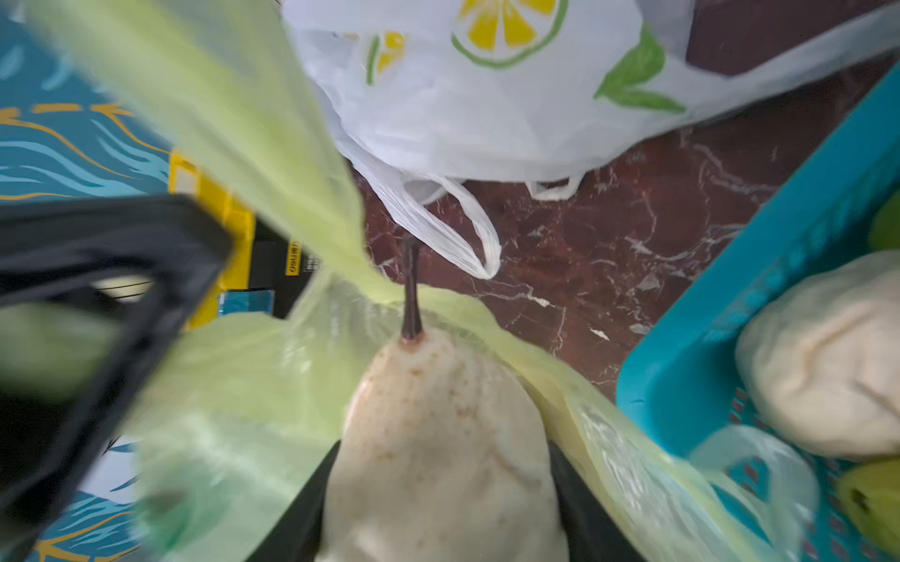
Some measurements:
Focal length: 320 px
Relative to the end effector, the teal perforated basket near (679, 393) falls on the right.
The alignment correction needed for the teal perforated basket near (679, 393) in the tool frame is 11.3 centimeters to the right and 2.7 centimeters down.
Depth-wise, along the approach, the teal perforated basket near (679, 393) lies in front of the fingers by 5.1 centimeters.
